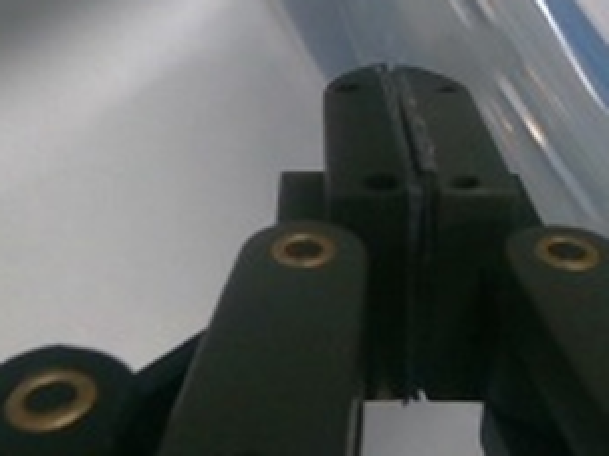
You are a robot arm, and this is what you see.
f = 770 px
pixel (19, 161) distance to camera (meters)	0.135
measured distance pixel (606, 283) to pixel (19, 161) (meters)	0.101
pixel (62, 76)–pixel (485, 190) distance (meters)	0.090
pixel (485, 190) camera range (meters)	0.083
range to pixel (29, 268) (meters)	0.130
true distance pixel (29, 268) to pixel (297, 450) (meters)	0.087
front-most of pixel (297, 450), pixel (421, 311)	pixel (297, 450)
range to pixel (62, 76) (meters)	0.141
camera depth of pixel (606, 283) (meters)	0.072
